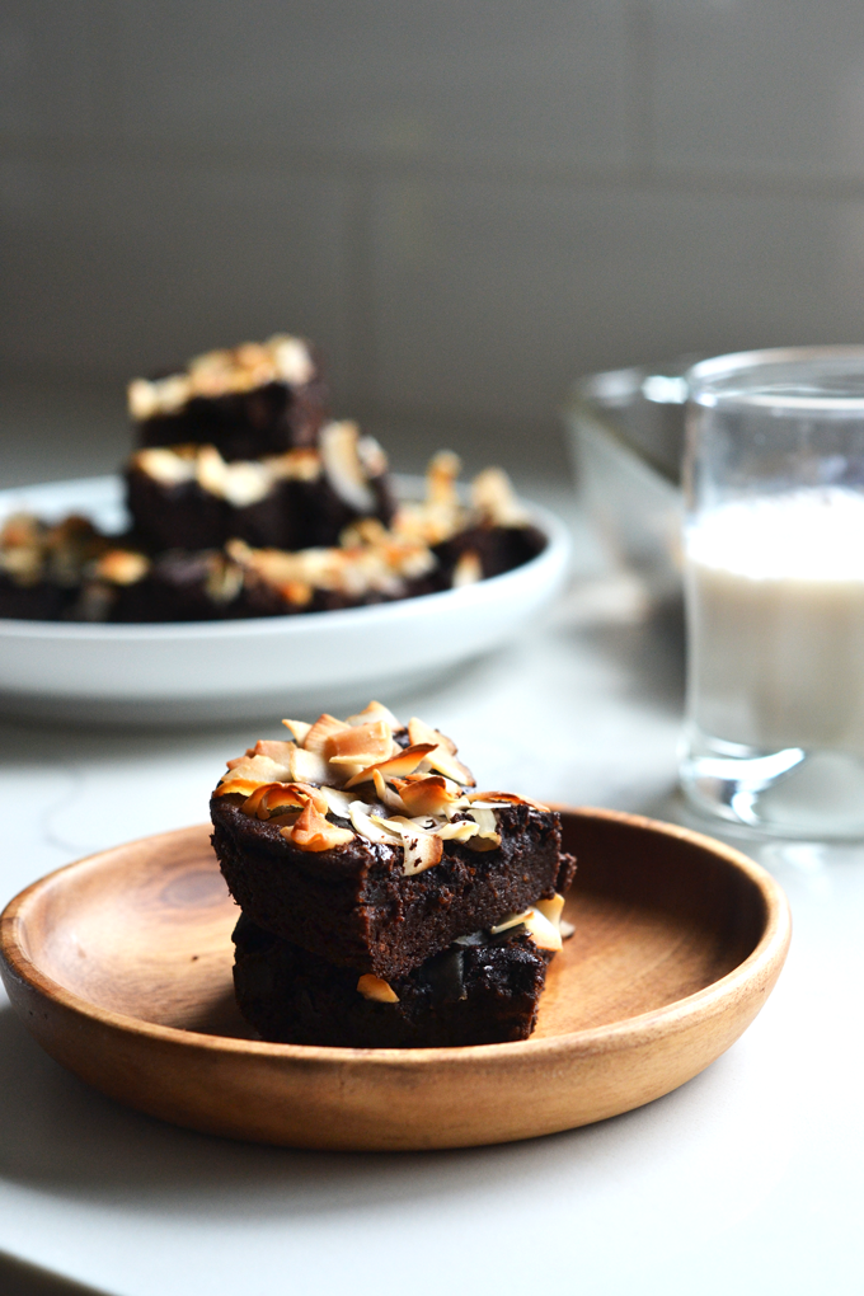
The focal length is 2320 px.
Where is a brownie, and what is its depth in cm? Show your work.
Position in the image: (378, 862)
Opposite edges: (214, 831), (572, 872)
Size in the image = √((572 − 214)² + (872 − 831)²) = 360 px
True size ≈ 7.0 cm
Distance = focal length × true size / size in the image = 2320 × 7.0 / 360 = 45.1 cm
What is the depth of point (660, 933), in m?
0.494
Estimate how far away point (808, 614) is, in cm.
57.5
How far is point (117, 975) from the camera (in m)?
0.479
